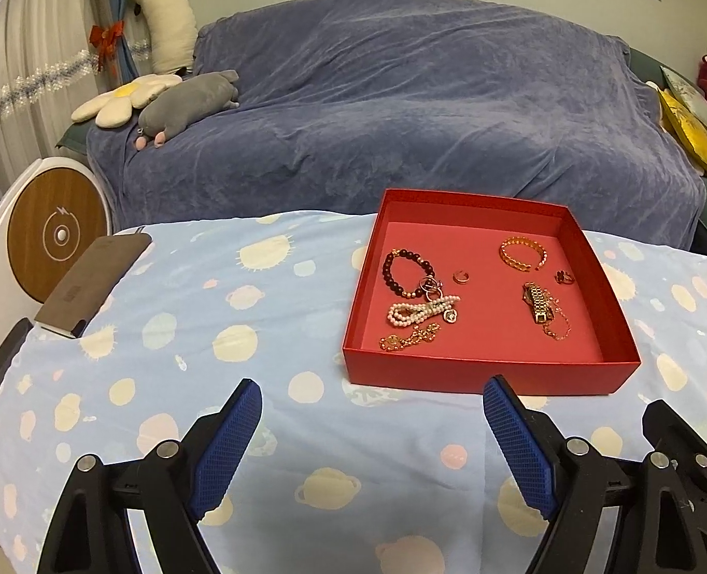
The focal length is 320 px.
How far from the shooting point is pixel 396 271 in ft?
1.128

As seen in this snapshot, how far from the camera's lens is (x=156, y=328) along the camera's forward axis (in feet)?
1.006

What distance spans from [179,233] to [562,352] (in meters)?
0.530

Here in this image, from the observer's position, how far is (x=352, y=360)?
0.226 metres

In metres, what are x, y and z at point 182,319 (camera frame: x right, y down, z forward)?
(-0.186, 0.034, 0.314)

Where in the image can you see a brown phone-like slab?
[95, 284]

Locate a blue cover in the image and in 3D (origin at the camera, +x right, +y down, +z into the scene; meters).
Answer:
(414, 104), at (0.180, -0.568, 0.872)

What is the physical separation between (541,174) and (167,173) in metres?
1.102

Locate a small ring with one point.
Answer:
(462, 275)

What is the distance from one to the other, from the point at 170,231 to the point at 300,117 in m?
0.609

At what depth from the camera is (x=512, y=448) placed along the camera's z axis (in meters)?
0.075

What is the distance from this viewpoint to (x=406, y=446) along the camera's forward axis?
20.9 centimetres

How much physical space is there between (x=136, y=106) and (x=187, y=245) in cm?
95.1

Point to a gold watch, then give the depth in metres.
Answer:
(537,302), 0.279 metres

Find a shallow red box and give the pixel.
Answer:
(485, 372)

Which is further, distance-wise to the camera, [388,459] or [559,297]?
[559,297]

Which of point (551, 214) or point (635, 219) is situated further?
point (635, 219)

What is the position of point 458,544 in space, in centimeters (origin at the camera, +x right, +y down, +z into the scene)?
(6.5, 16.7, 15.0)

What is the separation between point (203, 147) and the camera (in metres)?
0.832

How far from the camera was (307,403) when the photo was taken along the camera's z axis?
0.789 ft

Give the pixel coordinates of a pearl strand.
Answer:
(418, 311)

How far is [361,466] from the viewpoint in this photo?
200 mm
